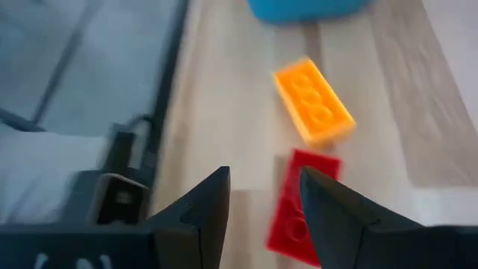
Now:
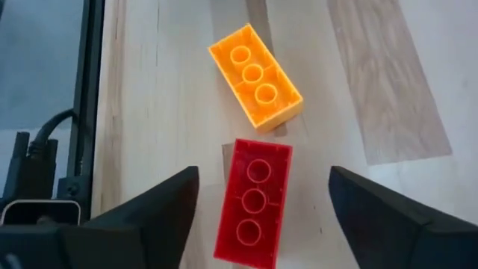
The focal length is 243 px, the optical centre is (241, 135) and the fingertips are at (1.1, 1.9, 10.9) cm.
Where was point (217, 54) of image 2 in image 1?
[281, 80]
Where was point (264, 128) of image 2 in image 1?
[317, 141]
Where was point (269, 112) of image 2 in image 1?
[323, 129]
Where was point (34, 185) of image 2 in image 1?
[120, 166]
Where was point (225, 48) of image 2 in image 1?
[288, 76]
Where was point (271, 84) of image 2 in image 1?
[326, 107]
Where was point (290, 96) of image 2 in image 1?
[342, 118]
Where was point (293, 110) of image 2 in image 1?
[344, 130]
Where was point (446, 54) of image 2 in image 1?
out of view
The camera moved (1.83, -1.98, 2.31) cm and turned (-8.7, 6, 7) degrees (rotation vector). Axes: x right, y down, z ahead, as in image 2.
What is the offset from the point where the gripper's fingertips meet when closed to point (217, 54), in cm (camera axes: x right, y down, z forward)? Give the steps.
In image 1: (281, 80)
Lens distortion: small
Without the rotation = (281, 80) rotated by (8.7, -6, -7) degrees = (247, 37)
Parallax in x = 247 - 217 = 30 px
Pixels from centre = 247 - 241 = 6 px
Depth = (focal length · move right - pixels from centre · move ahead) / parallax = (243 · 1.83 - 6 · 2.31) / 30 = (444.69 - 13.86) / 30 = 430.83 / 30 = 14.4 cm
Right of the camera = (x - centre x) · depth / focal length = (217 - 241) · 14.4 / 243 = -1.4 cm
Down from the camera = (y - centre y) · depth / focal length = (54 - 135) · 14.4 / 243 = -4.8 cm
From the fingertips = (right, down, depth) - fingertips = (-1.4, -4.8, 14.4) - (1.1, 1.9, 10.9) = (-2.5, -6.7, 3.5) cm
If I closed now, would that point be between the fingertips? no
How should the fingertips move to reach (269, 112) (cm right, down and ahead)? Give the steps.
In image 1: (323, 129)
Lens distortion: small
Without the rotation = (323, 129) rotated by (8.7, -6, -7) degrees = (293, 84)
Parallax in y = 84 - 112 = -28 px
Pixels from centre = 84 - 135 = -51 px
Depth = (focal length · move down - pixels from centre · move ahead) / parallax = (243 · (-1.98) - (-51) · 2.31) / (-28) = (-481.14 - (-117.81)) / (-28) = -363.33 / (-28) = 13.0 cm
Right of the camera = (x - centre x) · depth / focal length = (269 - 241) · 13.0 / 243 = 1.5 cm
Down from the camera = (y - centre y) · depth / focal length = (112 - 135) · 13.0 / 243 = -1.2 cm
From the fingertips = (right, down, depth) - fingertips = (1.5, -1.2, 13.0) - (1.1, 1.9, 10.9) = (0.4, -3.1, 2.1) cm
If I closed now, would that point be between the fingertips? no
